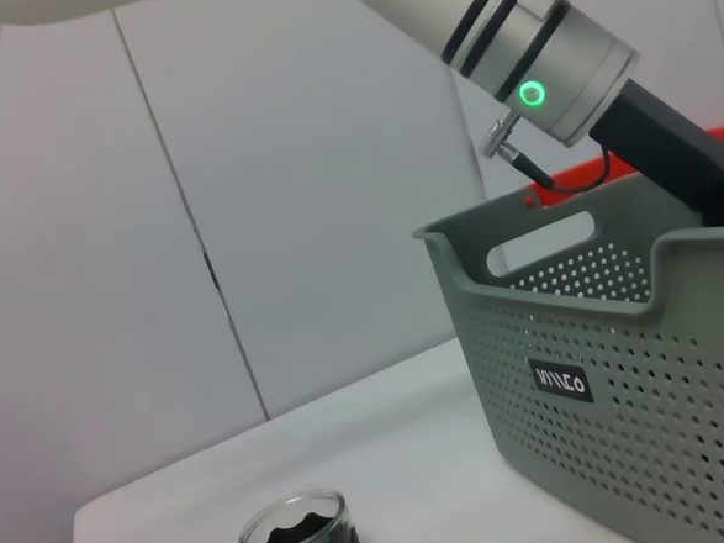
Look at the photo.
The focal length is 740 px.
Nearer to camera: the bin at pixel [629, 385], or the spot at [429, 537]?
bin at pixel [629, 385]
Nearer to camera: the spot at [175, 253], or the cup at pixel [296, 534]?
cup at pixel [296, 534]
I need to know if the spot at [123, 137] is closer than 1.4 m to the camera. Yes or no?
yes
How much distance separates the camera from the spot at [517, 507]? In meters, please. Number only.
0.524
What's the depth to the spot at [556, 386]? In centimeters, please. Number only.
45.0
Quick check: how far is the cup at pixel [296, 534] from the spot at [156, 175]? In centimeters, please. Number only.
48.3
